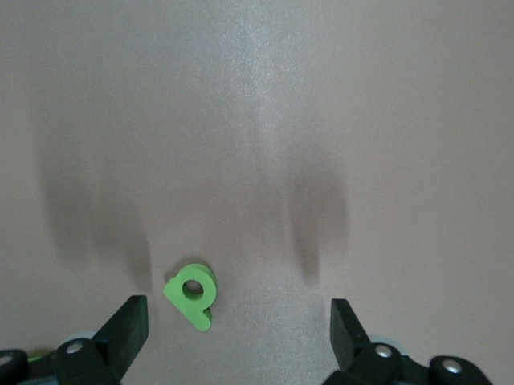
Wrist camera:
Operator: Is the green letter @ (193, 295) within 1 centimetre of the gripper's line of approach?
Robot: Nope
